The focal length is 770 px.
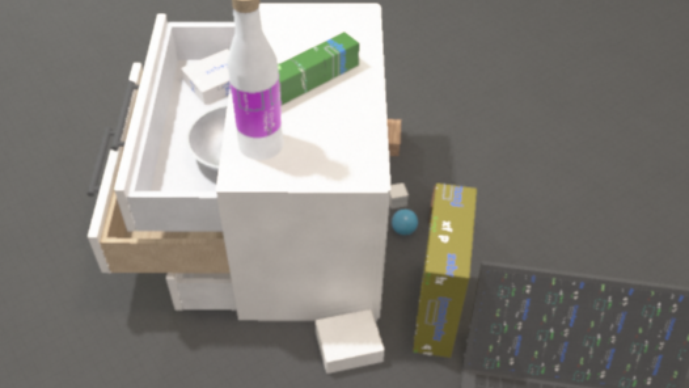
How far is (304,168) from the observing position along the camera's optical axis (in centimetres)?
98.8

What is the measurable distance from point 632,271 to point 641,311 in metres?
0.234

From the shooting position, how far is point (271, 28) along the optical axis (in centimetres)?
118.2

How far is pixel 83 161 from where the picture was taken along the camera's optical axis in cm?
140.4

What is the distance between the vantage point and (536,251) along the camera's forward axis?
1.279m

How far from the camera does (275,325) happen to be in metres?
1.177

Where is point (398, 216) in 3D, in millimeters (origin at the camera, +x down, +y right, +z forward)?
(38, 89, 1273)

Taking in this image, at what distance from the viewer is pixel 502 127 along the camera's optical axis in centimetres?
147.3

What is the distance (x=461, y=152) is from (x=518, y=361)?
45.7 cm

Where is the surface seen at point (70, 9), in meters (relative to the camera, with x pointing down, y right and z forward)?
(-0.408, -0.609, 1.713)

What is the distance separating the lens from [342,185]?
0.969m

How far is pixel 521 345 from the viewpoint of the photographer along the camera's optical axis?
1.084 meters

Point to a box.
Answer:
(349,341)

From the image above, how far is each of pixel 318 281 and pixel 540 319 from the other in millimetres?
312

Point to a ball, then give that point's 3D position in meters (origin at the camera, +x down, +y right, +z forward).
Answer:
(405, 222), at (0.046, 0.100, 1.268)
